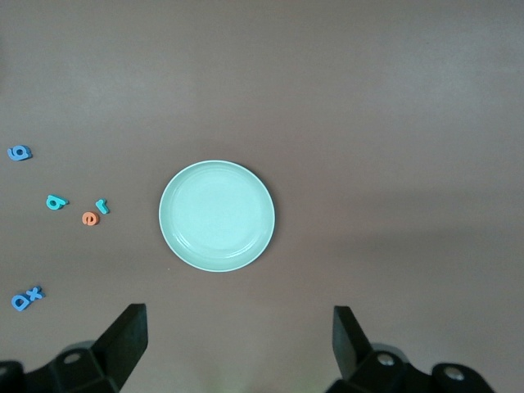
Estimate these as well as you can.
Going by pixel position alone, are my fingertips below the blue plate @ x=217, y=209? Yes.
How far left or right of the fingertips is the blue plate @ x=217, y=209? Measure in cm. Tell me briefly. 6.8 cm left, more or less.
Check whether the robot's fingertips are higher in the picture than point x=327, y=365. Yes.
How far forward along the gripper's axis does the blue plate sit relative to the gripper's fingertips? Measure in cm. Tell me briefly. 39.9 cm in the pointing direction.
